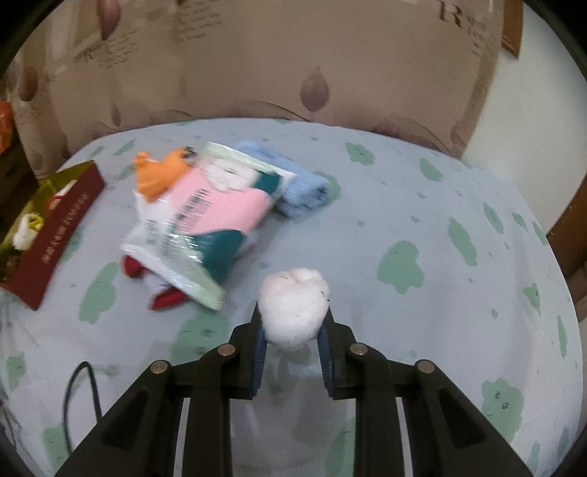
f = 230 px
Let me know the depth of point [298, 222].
217 millimeters.
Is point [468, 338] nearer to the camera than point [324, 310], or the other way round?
Point [324, 310].
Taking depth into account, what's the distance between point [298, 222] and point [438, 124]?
347 millimeters.
